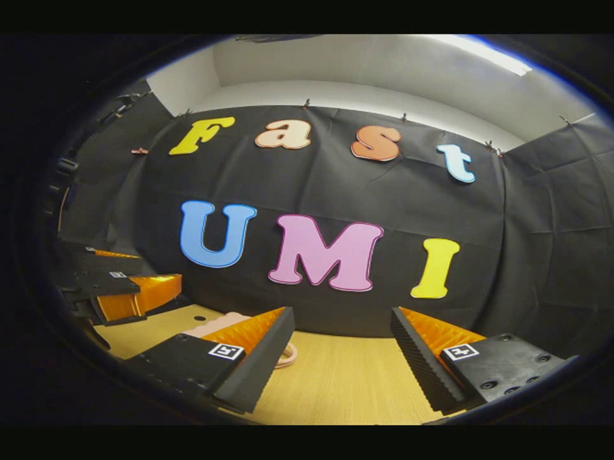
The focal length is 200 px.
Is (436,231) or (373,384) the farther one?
(436,231)

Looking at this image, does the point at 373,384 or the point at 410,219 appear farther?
the point at 410,219

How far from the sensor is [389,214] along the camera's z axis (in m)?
0.65

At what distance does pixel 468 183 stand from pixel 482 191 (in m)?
0.10

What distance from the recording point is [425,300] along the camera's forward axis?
618mm

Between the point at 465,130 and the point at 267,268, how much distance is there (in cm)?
135.5

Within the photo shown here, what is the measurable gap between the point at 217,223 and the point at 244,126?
1.646 feet

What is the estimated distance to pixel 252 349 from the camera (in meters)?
0.08

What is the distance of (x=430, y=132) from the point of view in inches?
25.51

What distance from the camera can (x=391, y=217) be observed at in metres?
0.64

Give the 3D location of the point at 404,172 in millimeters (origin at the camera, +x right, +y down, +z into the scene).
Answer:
(362, -264, 647)

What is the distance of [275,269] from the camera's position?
2.210 feet

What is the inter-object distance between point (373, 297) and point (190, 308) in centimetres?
87.8

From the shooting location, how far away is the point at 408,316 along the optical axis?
10.9cm

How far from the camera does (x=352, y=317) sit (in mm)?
651

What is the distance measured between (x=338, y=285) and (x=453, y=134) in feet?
3.29

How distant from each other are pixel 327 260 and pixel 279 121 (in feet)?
2.29

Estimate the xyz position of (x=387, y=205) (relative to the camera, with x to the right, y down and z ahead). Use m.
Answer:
(0.282, -0.105, 0.648)

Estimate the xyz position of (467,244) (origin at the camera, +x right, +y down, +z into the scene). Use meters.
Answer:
(0.669, 0.054, 0.601)

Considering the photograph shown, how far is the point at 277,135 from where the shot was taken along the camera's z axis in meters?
0.72
